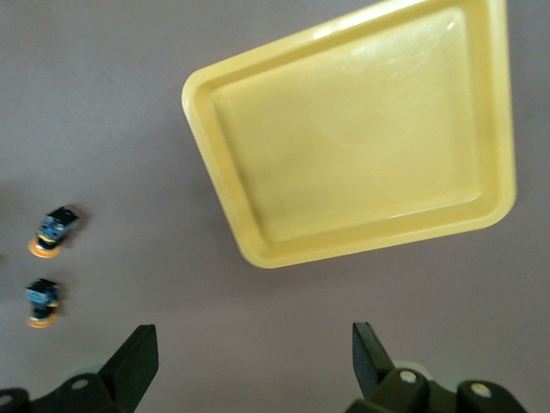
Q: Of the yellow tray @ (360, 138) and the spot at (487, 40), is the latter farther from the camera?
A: No
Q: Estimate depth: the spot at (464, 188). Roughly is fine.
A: 40 cm
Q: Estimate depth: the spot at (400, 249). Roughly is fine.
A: 44 cm
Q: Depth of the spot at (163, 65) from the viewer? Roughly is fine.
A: 39 cm
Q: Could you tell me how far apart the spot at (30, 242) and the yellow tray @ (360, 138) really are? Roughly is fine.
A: 54 cm
